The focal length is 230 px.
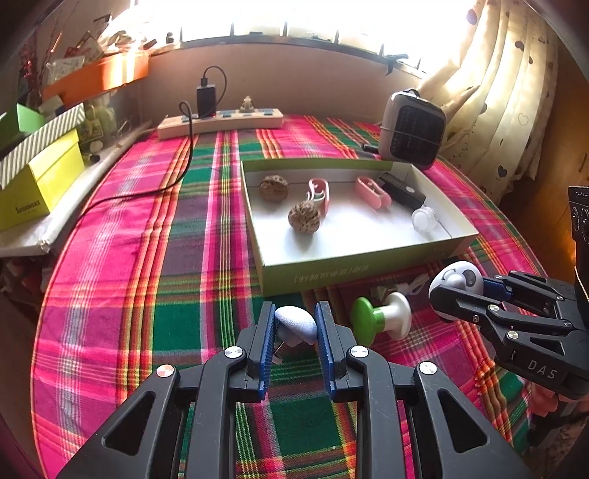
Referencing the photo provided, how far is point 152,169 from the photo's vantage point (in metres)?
0.27

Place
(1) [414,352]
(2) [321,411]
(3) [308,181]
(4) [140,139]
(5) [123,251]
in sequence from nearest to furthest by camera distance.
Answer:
(2) [321,411], (1) [414,352], (5) [123,251], (3) [308,181], (4) [140,139]

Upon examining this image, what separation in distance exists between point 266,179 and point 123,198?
18.4 cm

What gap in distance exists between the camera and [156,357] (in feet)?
0.39

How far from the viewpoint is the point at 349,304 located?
0.17 meters

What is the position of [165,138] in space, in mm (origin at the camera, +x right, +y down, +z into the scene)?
(-253, -220, 355)

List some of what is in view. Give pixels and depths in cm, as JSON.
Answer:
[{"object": "green-headed stamp", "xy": [381, 321], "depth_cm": 13.0}, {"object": "small white cap", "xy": [295, 323], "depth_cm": 10.3}, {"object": "plaid cloth", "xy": [166, 258], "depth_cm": 17.3}]

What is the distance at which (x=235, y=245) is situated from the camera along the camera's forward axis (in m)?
0.19

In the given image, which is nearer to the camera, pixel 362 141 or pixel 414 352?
pixel 414 352

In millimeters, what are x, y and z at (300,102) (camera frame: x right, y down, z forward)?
(17, -403, 527)

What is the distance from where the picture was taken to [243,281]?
0.17m

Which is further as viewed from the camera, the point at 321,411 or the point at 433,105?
the point at 433,105

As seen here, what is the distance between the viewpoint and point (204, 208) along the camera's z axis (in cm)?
22.1

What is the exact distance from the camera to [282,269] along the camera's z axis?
0.457ft

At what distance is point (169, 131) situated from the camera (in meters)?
0.35

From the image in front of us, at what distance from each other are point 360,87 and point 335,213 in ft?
1.71

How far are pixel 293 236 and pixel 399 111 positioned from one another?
0.917 feet

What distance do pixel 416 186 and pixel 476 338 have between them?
0.718ft
